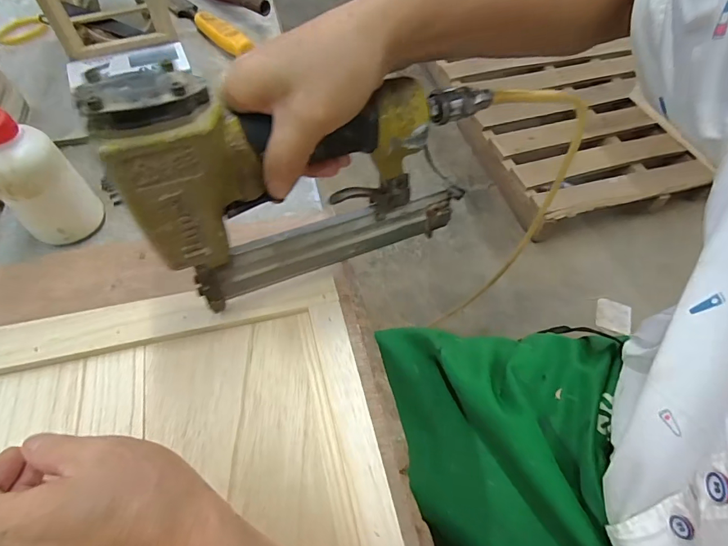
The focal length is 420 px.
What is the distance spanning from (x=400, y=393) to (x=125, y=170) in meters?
0.305

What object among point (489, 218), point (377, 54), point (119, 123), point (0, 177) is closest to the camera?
point (119, 123)

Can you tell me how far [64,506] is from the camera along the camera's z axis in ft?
0.656

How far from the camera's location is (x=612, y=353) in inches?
15.08

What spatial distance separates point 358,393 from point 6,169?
31.4cm

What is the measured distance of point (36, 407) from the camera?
290 mm

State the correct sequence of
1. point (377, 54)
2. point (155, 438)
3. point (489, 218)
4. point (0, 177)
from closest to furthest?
1. point (377, 54)
2. point (155, 438)
3. point (0, 177)
4. point (489, 218)

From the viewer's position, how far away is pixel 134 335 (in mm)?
315

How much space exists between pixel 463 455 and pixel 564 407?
0.096 meters

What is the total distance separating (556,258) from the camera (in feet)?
4.152

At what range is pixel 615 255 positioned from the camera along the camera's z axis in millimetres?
1279

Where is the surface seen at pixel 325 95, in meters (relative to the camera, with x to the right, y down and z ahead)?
(-0.020, -0.093, 0.221)

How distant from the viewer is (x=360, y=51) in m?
0.219

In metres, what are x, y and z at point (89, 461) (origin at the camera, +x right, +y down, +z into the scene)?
(-0.142, 0.098, 0.217)

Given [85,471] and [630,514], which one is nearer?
[85,471]

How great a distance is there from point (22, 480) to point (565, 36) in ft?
1.445

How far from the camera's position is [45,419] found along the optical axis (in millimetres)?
285

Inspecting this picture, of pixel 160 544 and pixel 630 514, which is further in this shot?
pixel 630 514

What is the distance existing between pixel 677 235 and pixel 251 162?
1.497 meters

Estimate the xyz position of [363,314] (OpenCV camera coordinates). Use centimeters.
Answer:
(-0.1, 3.7, 37.0)

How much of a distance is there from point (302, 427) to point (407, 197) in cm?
18.9

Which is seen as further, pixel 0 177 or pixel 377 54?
pixel 0 177

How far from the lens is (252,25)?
596 mm
